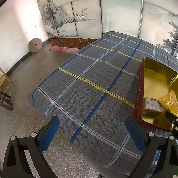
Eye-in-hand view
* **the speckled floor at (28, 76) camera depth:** 139 cm
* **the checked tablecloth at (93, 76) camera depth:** 26 cm
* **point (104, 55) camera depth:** 33 cm
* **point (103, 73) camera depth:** 26 cm
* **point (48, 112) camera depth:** 20 cm
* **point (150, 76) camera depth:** 24 cm
